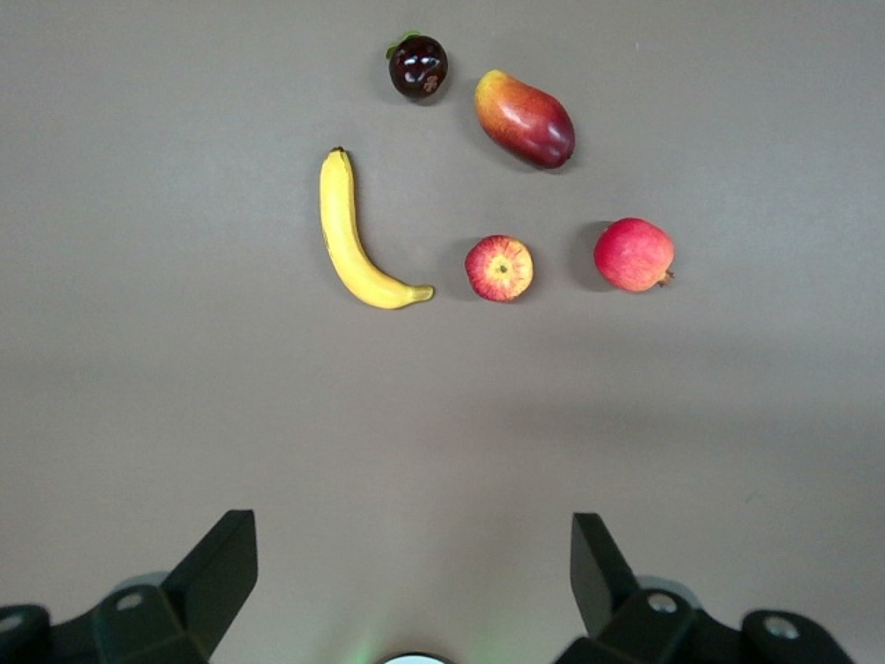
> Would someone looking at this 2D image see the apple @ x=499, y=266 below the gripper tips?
No.
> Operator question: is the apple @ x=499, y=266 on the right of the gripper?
yes
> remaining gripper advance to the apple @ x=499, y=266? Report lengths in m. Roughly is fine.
I'd say 0.40 meters.
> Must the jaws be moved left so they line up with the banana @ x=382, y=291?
yes
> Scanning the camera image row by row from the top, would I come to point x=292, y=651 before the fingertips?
No.
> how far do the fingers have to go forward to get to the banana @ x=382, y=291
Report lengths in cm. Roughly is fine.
44 centimeters along the approach axis.
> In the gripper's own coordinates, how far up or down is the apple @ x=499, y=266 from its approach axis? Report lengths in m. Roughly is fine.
Move 0.10 meters up.
